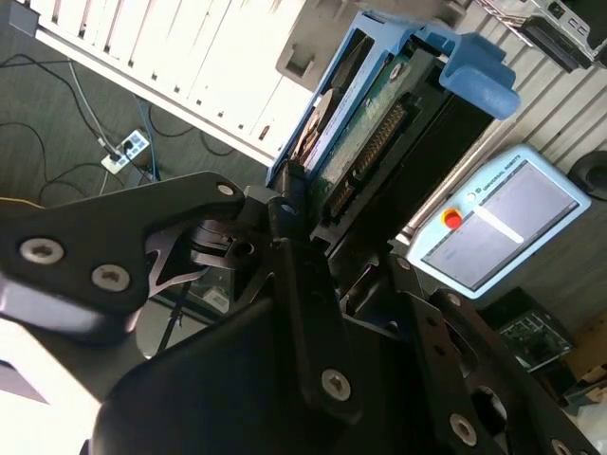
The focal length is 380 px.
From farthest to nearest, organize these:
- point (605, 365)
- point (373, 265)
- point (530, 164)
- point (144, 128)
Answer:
point (605, 365)
point (144, 128)
point (530, 164)
point (373, 265)

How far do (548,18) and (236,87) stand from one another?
1.430 ft

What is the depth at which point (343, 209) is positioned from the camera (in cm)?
12.3

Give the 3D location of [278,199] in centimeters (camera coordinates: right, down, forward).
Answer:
(-0.8, -0.9, 12.4)

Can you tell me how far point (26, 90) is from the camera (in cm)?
144.9

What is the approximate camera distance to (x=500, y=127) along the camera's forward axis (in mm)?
650

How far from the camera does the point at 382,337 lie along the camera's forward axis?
0.300 ft

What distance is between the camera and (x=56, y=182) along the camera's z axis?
165.4 cm

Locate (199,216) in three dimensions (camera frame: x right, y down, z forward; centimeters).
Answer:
(-2.7, -0.2, 9.9)

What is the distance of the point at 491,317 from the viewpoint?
2.020m

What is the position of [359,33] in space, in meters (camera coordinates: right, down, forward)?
(0.028, -0.093, 0.181)

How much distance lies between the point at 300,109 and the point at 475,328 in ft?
1.901

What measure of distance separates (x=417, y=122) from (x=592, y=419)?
2.625 meters

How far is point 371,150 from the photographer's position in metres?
0.116

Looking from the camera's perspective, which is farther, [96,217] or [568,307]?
[568,307]

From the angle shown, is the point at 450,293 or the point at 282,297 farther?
the point at 450,293

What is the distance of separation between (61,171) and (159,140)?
0.480 m

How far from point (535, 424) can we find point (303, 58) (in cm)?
59.1

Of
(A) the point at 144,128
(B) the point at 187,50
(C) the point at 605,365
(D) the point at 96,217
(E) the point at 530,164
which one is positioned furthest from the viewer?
(C) the point at 605,365

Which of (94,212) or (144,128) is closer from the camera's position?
(94,212)

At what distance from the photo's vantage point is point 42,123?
1.518m

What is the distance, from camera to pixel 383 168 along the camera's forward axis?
115 millimetres

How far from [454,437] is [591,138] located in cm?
78.7
